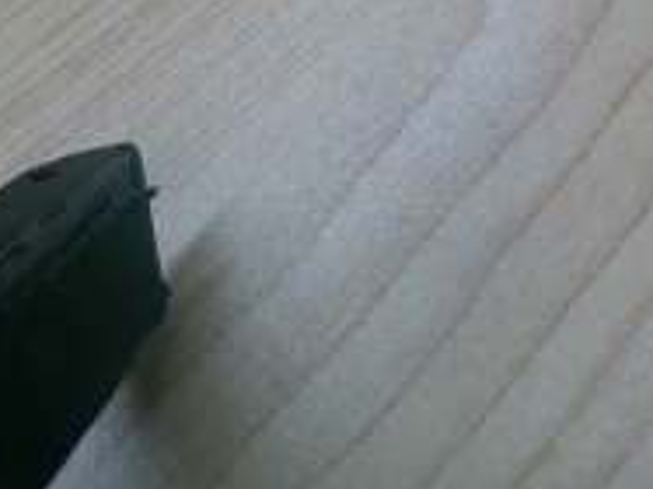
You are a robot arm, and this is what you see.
Looking at the surface at x=71, y=365 and the surface at x=158, y=281, what sits nearer the lens is the surface at x=71, y=365.
The distance from the camera to the surface at x=309, y=396 comes out to 9.6 cm.
The distance between the lens and the surface at x=616, y=277 is 9.3 cm.
The straight-line distance between the surface at x=490, y=204 and the surface at x=309, y=396 is 3.4 cm.
